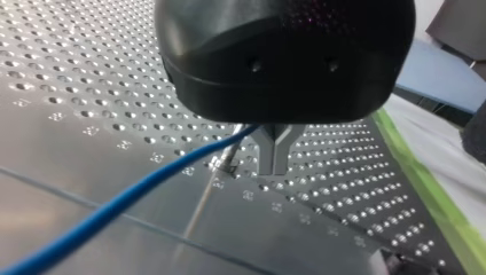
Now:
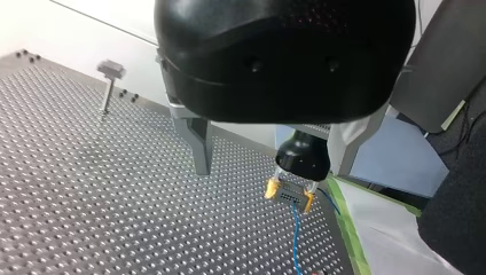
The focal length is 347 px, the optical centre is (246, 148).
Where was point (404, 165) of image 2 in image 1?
[446, 83]
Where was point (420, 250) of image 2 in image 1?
[465, 157]
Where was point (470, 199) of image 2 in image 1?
out of view
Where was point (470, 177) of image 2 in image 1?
out of view
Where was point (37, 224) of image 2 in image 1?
out of view
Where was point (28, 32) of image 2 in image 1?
out of view
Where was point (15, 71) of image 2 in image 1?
out of view
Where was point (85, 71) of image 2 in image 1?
out of view
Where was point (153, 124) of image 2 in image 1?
out of view
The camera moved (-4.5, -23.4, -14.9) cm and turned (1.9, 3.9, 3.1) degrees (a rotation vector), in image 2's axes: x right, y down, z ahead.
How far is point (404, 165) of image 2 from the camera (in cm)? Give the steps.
Match in image 1: (446, 83)
Lens distortion: small
Corrected for the turn = (446, 83) rotated by (-1.9, -3.9, -3.1) degrees = (411, 87)
Parallax in y = 87 − 165 = -78 px
Pixels from centre = 87 − 148 = -61 px
Depth = (focal length × move down − pixels from centre × move ahead) ÷ parallax = (347 × (-23.4) − (-61) × (-14.9)) ÷ (-78) = (-8119.8 − 908.9) ÷ (-78) = -9028.7 ÷ (-78) = 115.8 cm
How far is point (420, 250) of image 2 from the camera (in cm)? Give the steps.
Match in image 1: (465, 157)
Lens distortion: small
Corrected for the turn = (465, 157) rotated by (-1.9, -3.9, -3.1) degrees = (434, 157)
Parallax in y = 157 − 250 = -93 px
Pixels from centre = 157 − 148 = 9 px
Depth = (focal length × move down − pixels from centre × move ahead) ÷ parallax = (347 × (-23.4) − 9 × (-14.9)) ÷ (-93) = (-8119.8 − (-134.1)) ÷ (-93) = -7985.7 ÷ (-93) = 85.9 cm
